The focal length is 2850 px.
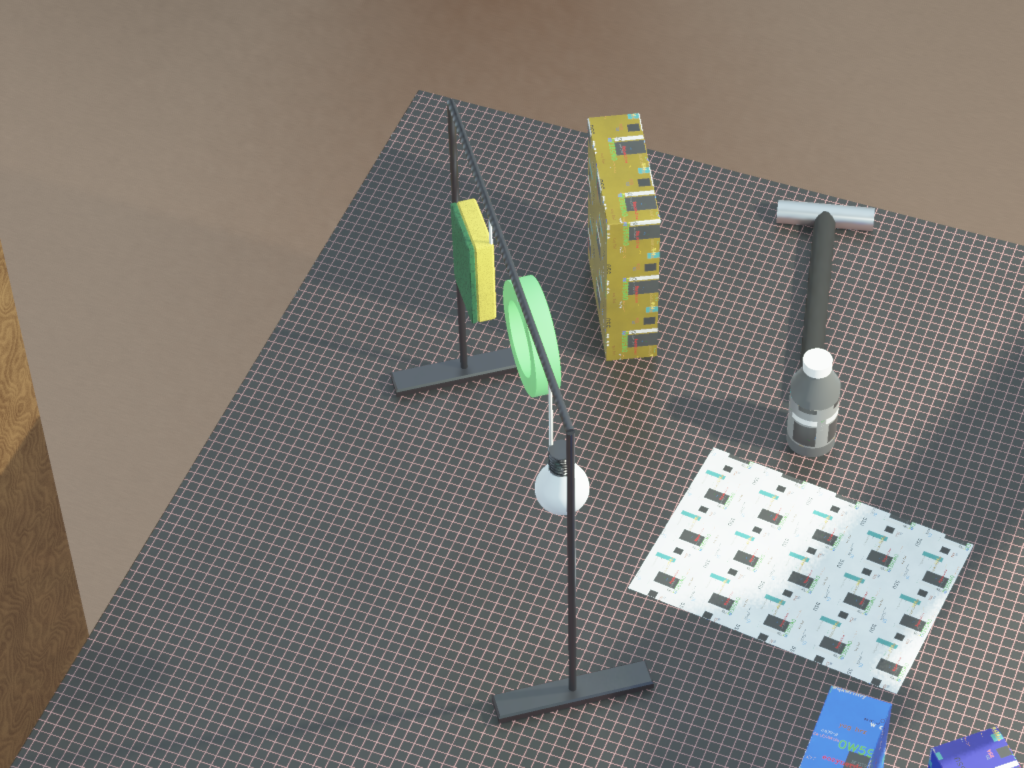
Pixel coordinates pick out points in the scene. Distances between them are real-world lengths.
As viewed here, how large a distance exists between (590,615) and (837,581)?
258 millimetres

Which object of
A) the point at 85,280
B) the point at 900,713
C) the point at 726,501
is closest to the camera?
the point at 900,713

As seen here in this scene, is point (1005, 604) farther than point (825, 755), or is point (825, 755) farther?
point (1005, 604)

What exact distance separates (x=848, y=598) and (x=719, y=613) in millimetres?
134

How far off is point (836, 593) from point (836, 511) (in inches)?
4.25

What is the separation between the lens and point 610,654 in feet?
9.473

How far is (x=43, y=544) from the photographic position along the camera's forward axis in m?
3.430

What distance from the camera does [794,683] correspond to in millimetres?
2859

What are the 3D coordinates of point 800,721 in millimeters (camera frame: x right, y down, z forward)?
(286, 334, 2829)

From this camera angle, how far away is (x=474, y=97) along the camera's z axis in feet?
14.809

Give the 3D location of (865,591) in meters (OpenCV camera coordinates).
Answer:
(0.363, 0.213, 2.933)

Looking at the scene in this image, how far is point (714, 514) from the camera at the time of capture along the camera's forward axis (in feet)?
9.853

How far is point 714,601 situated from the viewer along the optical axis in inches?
115.29

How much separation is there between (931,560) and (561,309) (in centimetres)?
52.4

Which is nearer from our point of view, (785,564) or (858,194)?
(785,564)

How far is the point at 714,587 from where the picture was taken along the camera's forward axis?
2940mm

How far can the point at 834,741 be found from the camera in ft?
8.497
